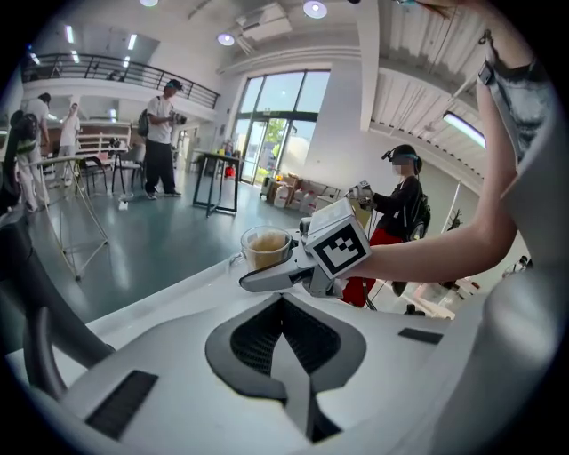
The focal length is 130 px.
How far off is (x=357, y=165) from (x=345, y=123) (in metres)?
1.138

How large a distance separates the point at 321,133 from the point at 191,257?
384.9 centimetres

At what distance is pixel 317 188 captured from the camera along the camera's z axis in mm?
3175

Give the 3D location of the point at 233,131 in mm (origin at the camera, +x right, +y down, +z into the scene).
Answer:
(-1910, -3710, 4543)

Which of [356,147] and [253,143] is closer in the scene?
[356,147]

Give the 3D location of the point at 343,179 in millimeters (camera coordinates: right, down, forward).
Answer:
(1564, -1142, 3116)

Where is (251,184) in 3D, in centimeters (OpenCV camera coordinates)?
(-110.5, -148.6, 470.9)

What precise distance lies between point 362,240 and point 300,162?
4098 mm

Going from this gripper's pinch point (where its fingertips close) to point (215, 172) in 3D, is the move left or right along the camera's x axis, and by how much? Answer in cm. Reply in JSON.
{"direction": "left", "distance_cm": 76.9}

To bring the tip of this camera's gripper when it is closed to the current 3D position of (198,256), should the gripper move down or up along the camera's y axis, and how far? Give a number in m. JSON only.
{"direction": "down", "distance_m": 0.186}

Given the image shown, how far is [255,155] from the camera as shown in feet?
14.385

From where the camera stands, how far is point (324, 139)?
3072mm

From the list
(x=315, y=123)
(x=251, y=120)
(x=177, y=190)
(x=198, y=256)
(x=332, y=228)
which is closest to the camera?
(x=332, y=228)

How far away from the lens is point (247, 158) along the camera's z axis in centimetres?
456.5

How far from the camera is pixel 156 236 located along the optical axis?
35.56 inches

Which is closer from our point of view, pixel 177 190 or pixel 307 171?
pixel 177 190

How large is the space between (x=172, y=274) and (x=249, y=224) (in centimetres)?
110.4

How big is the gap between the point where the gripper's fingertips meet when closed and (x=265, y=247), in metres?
0.129

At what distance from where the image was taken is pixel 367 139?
8.519 feet

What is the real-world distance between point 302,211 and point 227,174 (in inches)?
124.50

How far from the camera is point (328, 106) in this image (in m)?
2.767

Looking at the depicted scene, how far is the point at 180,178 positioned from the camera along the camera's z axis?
3050 millimetres

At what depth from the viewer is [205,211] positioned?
1652mm

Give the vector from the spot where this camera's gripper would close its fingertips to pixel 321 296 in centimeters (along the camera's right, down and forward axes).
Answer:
(5.9, 6.6, 9.4)

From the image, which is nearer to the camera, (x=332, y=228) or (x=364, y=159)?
(x=332, y=228)

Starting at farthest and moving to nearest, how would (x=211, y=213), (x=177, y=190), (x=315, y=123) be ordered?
(x=315, y=123) → (x=177, y=190) → (x=211, y=213)

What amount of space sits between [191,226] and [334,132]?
3701mm
